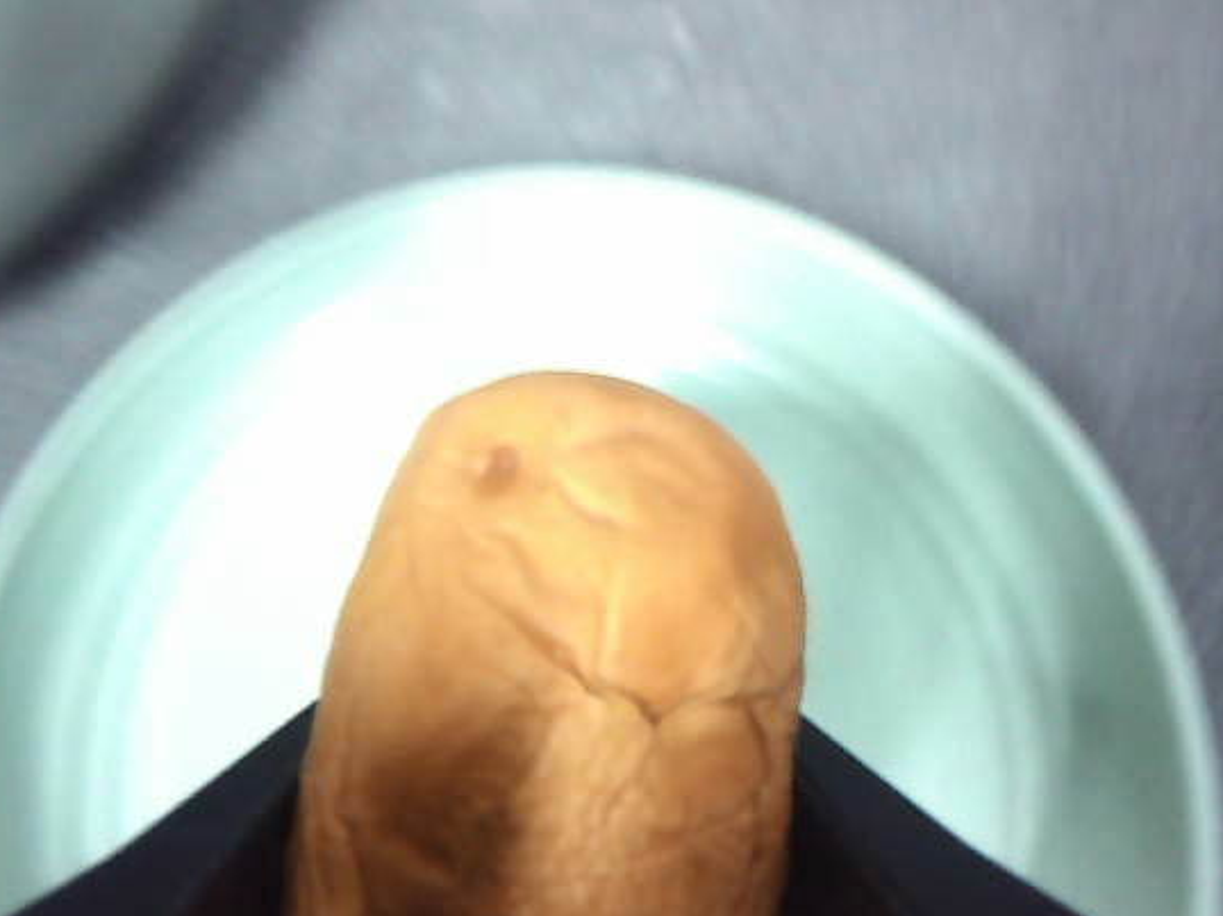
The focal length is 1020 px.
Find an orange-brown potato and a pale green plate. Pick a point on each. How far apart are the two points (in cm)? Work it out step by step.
Orange-brown potato: pixel (544, 798), depth ≈ 8.3 cm
Pale green plate: pixel (999, 651), depth ≈ 17.0 cm
Offset across the image ≈ 7.6 cm
Depth offset = 17.0 - 8.3 = 8.7 cm
Straight-line distance = sqrt(offset across the image^2 + depth offset^2) = sqrt(7.6^2 + 8.7^2) = 11.6 cm
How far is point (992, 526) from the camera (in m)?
0.169
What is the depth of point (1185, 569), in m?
0.173
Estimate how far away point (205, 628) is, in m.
0.204
